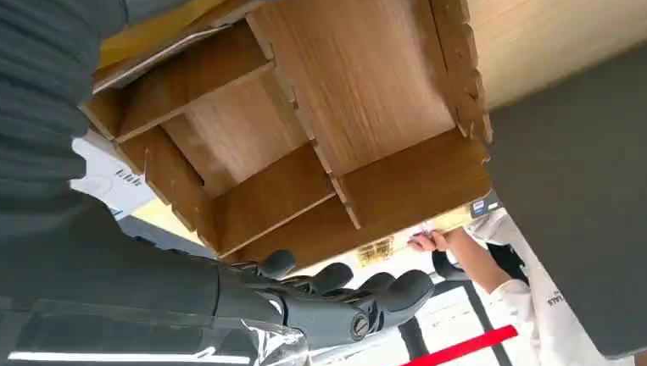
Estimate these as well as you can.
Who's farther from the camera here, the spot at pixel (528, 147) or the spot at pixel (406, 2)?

the spot at pixel (528, 147)

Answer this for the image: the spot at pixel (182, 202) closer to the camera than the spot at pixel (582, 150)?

yes

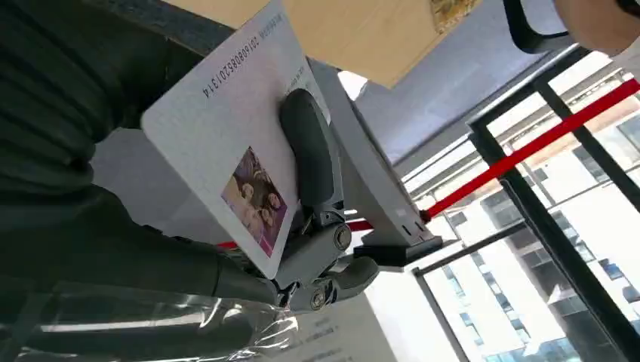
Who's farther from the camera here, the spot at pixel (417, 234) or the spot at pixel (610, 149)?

the spot at pixel (610, 149)

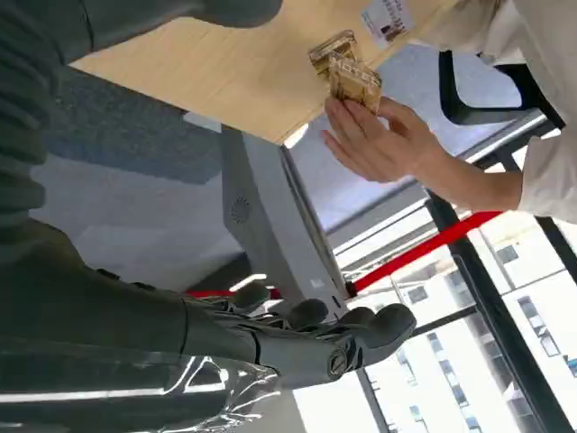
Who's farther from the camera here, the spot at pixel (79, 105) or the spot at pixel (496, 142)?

the spot at pixel (496, 142)

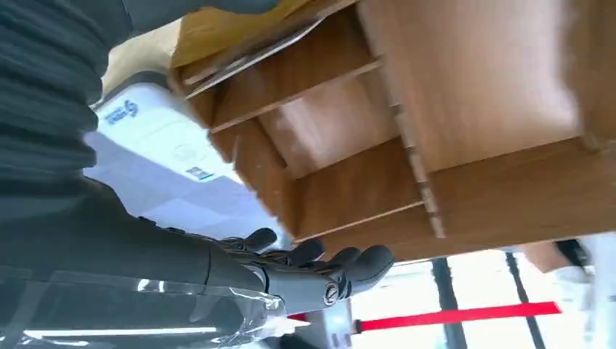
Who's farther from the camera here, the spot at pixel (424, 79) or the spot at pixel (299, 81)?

the spot at pixel (424, 79)

